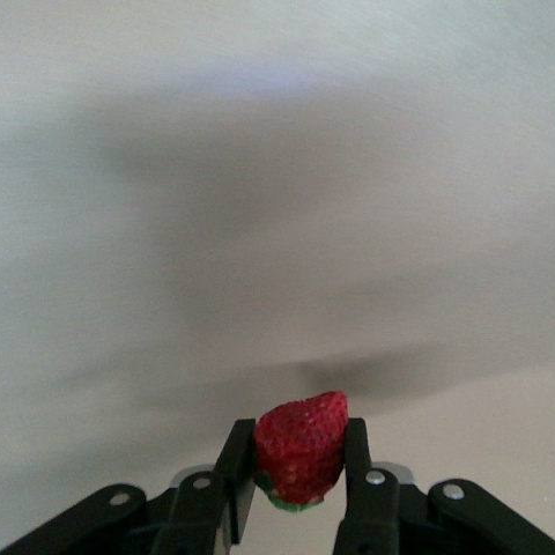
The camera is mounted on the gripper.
To grasp the red strawberry, the gripper must open about 2.6cm.
Judging by eye, the red strawberry is 13.2cm from the camera.
